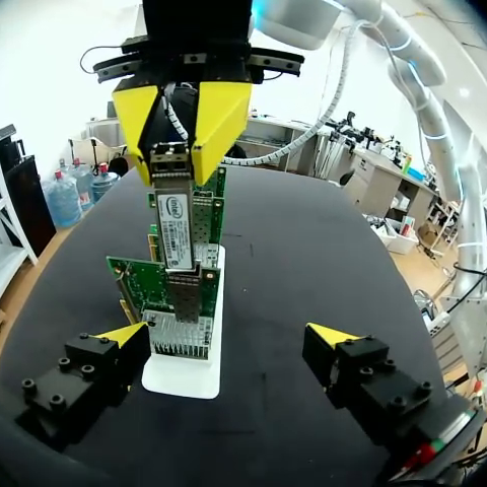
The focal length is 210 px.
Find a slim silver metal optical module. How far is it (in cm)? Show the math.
Position in the image: (174, 218)
Opposite edges: (156, 208), (192, 205)
Apparent span = sqrt((192 - 156)^2 + (208 - 205)^2) = 36 px
Physical span: about 1.5 cm
Distance from the camera = focal length * physical span / apparent span = 210 * 1.5 / 36 = 8.8 cm
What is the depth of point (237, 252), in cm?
35.0
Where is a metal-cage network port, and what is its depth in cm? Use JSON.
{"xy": [184, 299], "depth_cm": 11.3}
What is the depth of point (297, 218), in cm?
45.2
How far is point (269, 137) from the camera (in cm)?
254.2
